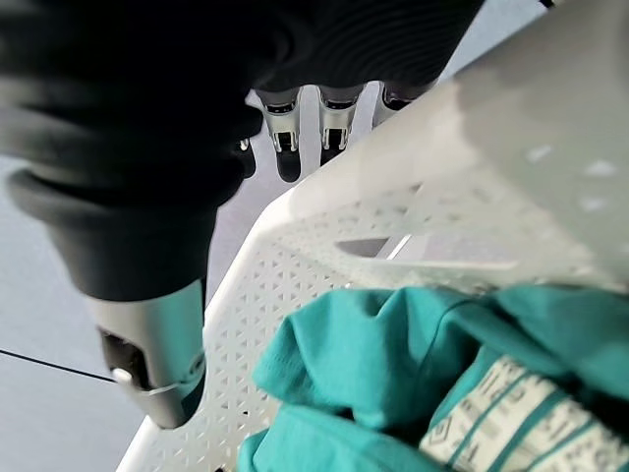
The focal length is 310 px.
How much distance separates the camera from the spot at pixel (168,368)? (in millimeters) Roughly 79 millimeters.
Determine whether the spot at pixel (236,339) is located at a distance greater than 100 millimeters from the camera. yes
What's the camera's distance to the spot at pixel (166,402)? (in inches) Approximately 3 inches.
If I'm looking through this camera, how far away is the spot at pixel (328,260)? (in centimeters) Depth: 18 centimeters.
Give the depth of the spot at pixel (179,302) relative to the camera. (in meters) I'd say 0.07 meters.
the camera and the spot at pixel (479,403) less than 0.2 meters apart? yes
